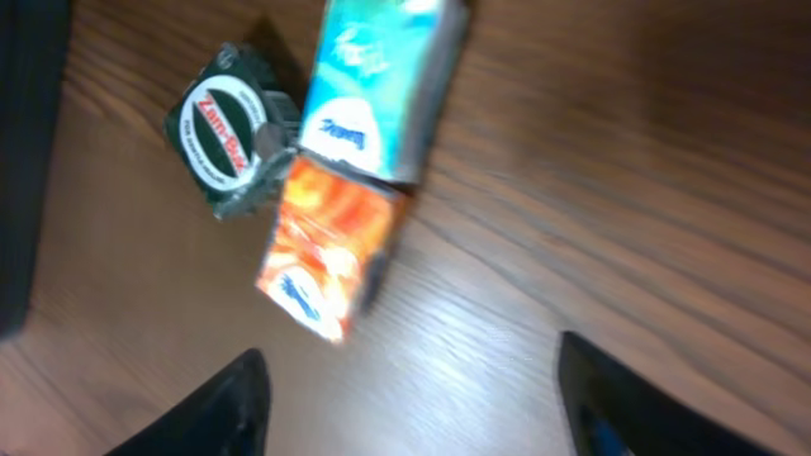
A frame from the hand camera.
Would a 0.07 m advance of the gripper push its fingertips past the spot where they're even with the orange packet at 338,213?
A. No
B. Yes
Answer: A.
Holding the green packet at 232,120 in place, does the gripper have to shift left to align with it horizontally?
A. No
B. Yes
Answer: B.
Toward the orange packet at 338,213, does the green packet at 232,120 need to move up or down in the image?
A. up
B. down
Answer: B.
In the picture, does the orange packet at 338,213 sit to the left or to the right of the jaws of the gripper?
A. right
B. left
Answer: B.
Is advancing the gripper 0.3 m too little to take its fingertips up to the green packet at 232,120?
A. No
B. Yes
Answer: A.
